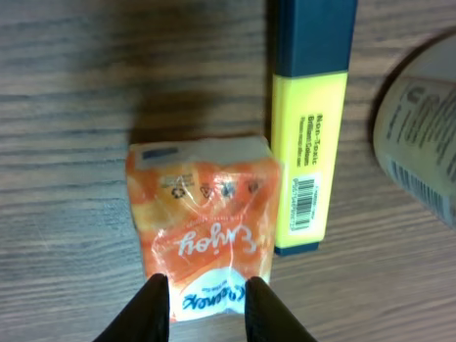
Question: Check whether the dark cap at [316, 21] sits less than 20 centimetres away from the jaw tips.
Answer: Yes

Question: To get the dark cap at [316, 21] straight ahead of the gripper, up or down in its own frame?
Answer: Up

